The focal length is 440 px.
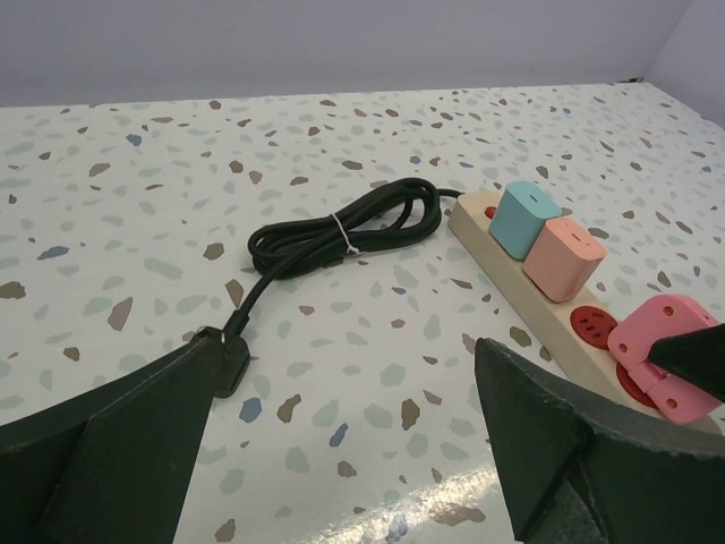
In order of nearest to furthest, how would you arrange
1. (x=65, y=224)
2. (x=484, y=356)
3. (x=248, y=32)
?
1. (x=484, y=356)
2. (x=65, y=224)
3. (x=248, y=32)

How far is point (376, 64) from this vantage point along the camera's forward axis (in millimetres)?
579

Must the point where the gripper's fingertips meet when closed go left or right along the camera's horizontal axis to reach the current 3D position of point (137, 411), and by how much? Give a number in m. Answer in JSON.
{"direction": "left", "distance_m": 0.042}

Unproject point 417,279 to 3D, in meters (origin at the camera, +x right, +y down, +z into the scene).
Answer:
(0.038, 0.003, 0.352)

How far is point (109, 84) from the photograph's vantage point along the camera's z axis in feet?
1.551

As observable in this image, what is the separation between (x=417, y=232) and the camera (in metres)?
0.366

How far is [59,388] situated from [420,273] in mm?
252

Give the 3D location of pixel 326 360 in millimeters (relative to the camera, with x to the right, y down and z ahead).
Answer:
(-28, 56, 289)

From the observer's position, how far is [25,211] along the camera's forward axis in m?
0.336

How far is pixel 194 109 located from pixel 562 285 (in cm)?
40.8

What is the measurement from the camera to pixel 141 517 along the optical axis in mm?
97

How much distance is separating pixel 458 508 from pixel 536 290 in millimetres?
163

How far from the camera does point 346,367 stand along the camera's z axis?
0.288m

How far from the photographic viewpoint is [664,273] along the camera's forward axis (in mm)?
406

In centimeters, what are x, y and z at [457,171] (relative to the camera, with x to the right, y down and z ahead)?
(9.2, -11.0, 46.7)

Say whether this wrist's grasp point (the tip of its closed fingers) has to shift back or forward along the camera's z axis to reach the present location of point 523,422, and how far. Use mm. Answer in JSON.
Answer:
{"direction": "back", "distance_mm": 45}

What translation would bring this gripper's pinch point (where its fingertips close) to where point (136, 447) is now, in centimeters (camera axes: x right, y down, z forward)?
(-4.2, 1.3, -5.4)

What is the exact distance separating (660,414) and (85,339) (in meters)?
0.357

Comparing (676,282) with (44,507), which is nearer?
(44,507)

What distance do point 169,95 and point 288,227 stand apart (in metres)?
0.291

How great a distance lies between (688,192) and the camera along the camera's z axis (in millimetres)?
517

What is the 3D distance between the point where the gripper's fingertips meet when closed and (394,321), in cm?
17.3

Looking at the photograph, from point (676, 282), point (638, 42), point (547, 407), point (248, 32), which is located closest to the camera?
point (547, 407)

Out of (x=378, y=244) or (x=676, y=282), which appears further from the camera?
(x=676, y=282)

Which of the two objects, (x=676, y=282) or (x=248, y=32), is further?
(x=248, y=32)

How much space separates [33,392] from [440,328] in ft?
0.832

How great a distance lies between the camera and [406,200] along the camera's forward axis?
0.369m
